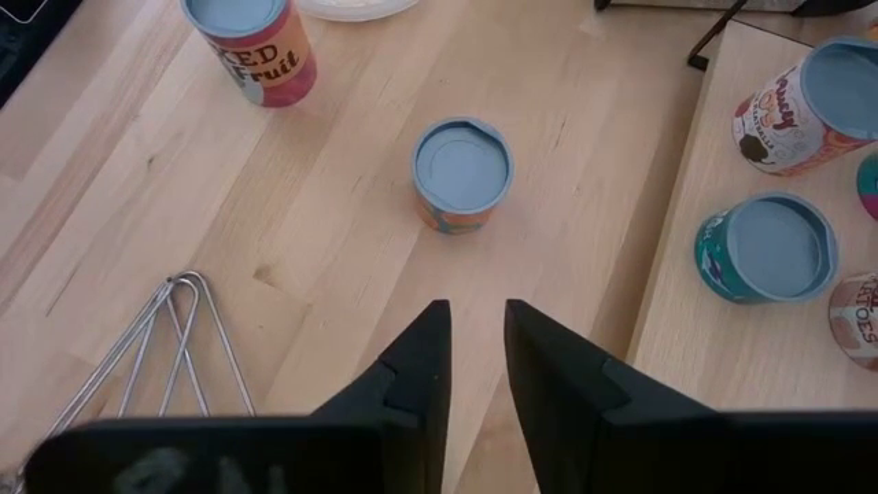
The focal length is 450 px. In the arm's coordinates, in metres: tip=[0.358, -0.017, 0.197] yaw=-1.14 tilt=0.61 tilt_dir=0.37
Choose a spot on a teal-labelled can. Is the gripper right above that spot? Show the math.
Teal-labelled can: at (766, 251)
Where the gripper would land: (438, 347)
Offset right in the picture ≈ 0.186 m
Offset up in the picture ≈ 0.053 m
Picture right, in the arm's axes = (cos(yaw), sin(yaw)) = (cos(-1.14), sin(-1.14)) = (0.418, -0.909)
Picture up, in the arm's axes = (-sin(yaw), cos(yaw)) = (0.909, 0.418)
Move = offset right × picture right + offset up × picture up = 0.186 × (0.418, -0.909) + 0.053 × (0.909, 0.418) = (0.126, -0.147) m
Goal = tip + move = (0.358, -0.017) + (0.126, -0.147) = (0.484, -0.164) m
Distance to move = √(0.126² + (-0.147)²) = 0.194 m
Lined up (within 0.02 m)? 0.194 ≥ 0.02, so no
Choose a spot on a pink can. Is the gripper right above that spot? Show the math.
Pink can: at (805, 121)
Where the gripper would land: (438, 347)
Offset right in the picture ≈ 0.204 m
Offset up in the picture ≈ 0.123 m
Picture right, in the arm's axes = (cos(yaw), sin(yaw)) = (cos(-1.14), sin(-1.14)) = (0.418, -0.909)
Picture up, in the arm's axes = (-sin(yaw), cos(yaw)) = (0.909, 0.418)
Move = offset right × picture right + offset up × picture up = 0.204 × (0.418, -0.909) + 0.123 × (0.909, 0.418) = (0.197, -0.134) m
Goal = tip + move = (0.358, -0.017) + (0.197, -0.134) = (0.555, -0.151) m
Distance to move = √(0.197² + (-0.134)²) = 0.238 m
Lined up (within 0.02 m)? 0.238 ≥ 0.02, so no
